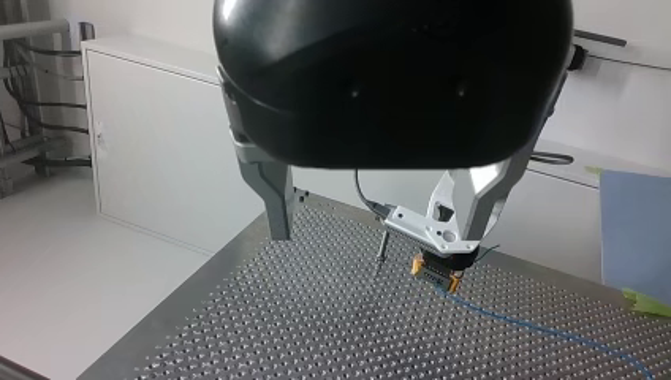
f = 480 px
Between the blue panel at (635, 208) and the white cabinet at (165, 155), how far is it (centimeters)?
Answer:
151.6 centimetres
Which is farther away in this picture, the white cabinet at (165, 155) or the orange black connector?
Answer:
The white cabinet
